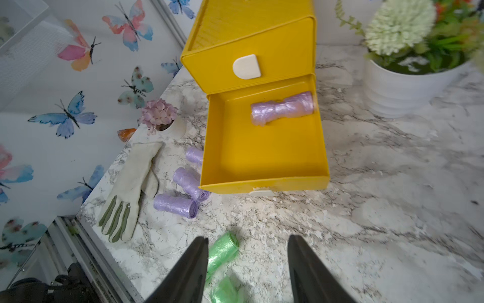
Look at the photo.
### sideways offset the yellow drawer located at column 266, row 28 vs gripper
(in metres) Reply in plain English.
With respect to the gripper tips, the lateral displacement of the yellow drawer located at column 266, row 28 is 0.026 meters right.

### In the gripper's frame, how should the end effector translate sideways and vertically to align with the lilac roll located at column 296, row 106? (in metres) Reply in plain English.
The sideways and vertical offset from the gripper's axis to the lilac roll located at column 296, row 106 is 0.086 meters right and 0.023 meters up.

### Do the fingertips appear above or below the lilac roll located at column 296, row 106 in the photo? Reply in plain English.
The fingertips appear below the lilac roll located at column 296, row 106 in the photo.

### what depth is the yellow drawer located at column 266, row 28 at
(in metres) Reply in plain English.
Seen from the camera, the yellow drawer located at column 266, row 28 lies at a depth of 0.204 meters.

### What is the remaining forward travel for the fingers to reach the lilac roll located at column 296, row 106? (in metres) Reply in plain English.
Along the gripper's pointing direction, the lilac roll located at column 296, row 106 lies ahead of the fingertips by 0.220 meters.

